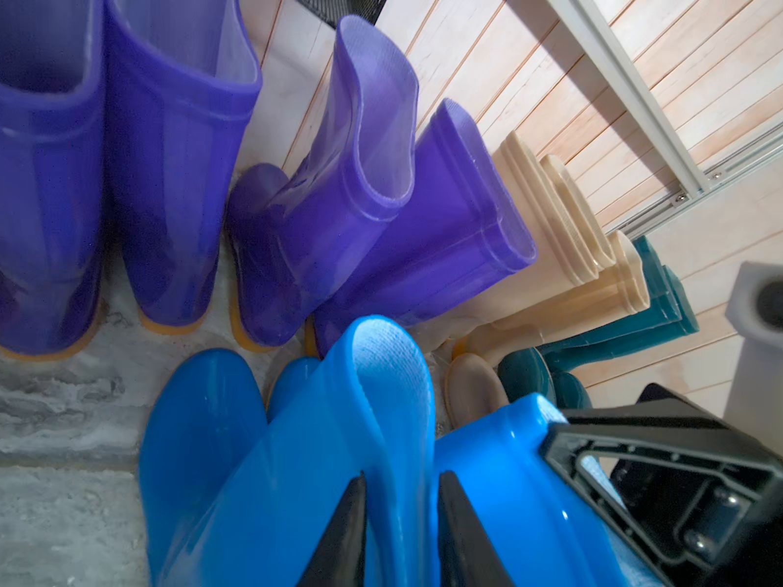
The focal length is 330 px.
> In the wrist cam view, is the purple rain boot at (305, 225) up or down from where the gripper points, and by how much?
0.035 metres up
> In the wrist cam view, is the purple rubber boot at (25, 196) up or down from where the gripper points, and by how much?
0.068 metres up
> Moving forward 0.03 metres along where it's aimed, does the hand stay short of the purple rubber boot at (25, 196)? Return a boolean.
true
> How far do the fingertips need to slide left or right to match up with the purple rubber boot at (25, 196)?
0.123 metres left
